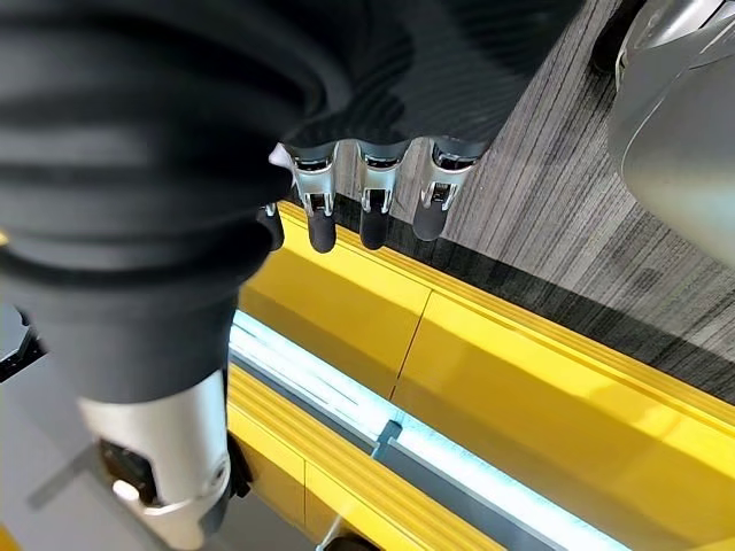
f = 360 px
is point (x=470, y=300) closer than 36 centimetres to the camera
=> No
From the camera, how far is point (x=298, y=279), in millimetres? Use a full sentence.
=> Measured from the camera, point (x=298, y=279) is 828 millimetres away.
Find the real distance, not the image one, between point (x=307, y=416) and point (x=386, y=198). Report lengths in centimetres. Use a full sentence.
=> Measured point to point, point (x=307, y=416) and point (x=386, y=198) are 34.3 centimetres apart.
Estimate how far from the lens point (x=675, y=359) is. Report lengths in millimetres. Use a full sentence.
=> The distance from the camera to point (x=675, y=359) is 675 millimetres.
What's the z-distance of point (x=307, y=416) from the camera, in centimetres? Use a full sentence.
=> The estimated depth of point (x=307, y=416) from the camera is 44.9 centimetres.
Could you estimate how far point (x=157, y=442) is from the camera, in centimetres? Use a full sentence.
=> From the lens, point (x=157, y=442) is about 6.6 centimetres away.
